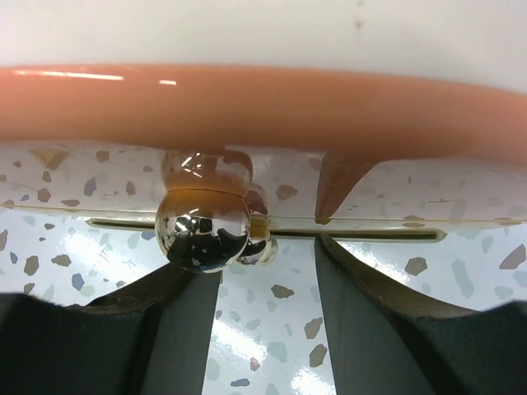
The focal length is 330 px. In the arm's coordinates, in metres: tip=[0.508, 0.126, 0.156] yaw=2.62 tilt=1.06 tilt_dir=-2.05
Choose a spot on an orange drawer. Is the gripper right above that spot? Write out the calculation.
Orange drawer: at (263, 108)
Where the gripper would land: (267, 241)
Error right in the image ≈ 0.010 m
Error up in the image ≈ 0.014 m
Image right, in the arm's axes = (cos(yaw), sin(yaw)) = (cos(2.62), sin(2.62)) = (-0.867, 0.498)
Image up, in the arm's axes = (-sin(yaw), cos(yaw)) = (-0.498, -0.867)
Move = error right * image right + error up * image up = 0.010 * (-0.867, 0.498) + 0.014 * (-0.498, -0.867) = (-0.016, -0.007) m
Goal = tip + move = (0.508, 0.126) + (-0.016, -0.007) = (0.492, 0.119) m
Length of the move = sqrt((-0.016)^2 + (-0.007)^2) = 0.017 m
Lined up (within 0.02 m)? 0.017 < 0.02, so yes
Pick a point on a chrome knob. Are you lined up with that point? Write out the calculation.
Chrome knob: at (203, 231)
Where the gripper would land: (267, 241)
Error right in the image ≈ -0.007 m
Error up in the image ≈ -0.003 m
Image right, in the arm's axes = (cos(yaw), sin(yaw)) = (cos(2.62), sin(2.62)) = (-0.867, 0.498)
Image up, in the arm's axes = (-sin(yaw), cos(yaw)) = (-0.498, -0.867)
Move = error right * image right + error up * image up = -0.007 * (-0.867, 0.498) + (-0.003) * (-0.498, -0.867) = (0.008, -0.001) m
Goal = tip + move = (0.508, 0.126) + (0.008, -0.001) = (0.516, 0.125) m
Length of the move = sqrt(0.008^2 + (-0.001)^2) = 0.008 m
Lined up (within 0.02 m)? 0.008 < 0.02, so yes
